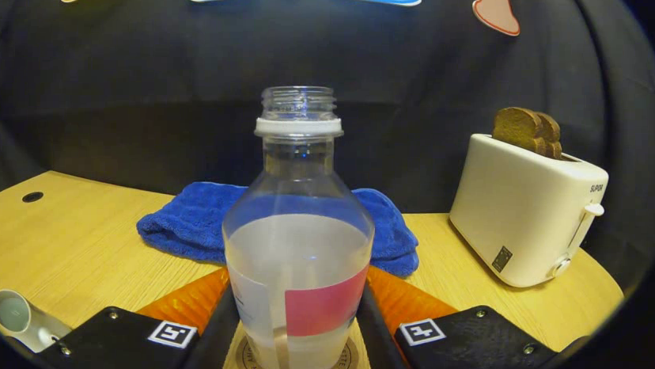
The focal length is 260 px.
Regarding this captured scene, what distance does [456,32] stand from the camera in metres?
0.291

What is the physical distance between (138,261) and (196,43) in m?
0.327

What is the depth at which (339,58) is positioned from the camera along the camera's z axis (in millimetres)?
296

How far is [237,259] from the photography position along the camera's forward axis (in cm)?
8.2

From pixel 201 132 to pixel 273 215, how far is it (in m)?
0.305

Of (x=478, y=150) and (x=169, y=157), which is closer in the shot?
(x=478, y=150)

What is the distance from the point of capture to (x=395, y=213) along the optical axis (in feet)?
1.035

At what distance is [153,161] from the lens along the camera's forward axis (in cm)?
33.8

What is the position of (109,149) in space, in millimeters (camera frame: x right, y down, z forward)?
(-384, -60, 318)

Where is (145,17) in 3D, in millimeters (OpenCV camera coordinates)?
(-269, -284, 221)

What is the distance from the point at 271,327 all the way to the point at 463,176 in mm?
343

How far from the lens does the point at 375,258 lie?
0.803ft

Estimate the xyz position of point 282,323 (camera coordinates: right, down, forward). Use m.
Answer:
(-0.016, 0.063, 0.084)

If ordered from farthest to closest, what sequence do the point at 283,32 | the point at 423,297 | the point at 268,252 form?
1. the point at 283,32
2. the point at 423,297
3. the point at 268,252

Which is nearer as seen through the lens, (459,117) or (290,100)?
(290,100)

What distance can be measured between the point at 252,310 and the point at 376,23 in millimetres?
376

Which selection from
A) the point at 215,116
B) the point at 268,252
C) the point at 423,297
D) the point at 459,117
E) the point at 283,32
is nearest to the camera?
the point at 268,252

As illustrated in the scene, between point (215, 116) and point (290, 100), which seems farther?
point (215, 116)

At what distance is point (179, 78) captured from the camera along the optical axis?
0.278 m

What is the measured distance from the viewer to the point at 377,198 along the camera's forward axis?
34.9 centimetres

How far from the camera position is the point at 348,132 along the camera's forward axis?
344 mm

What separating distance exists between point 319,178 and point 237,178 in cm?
30.3

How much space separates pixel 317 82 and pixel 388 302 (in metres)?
0.299
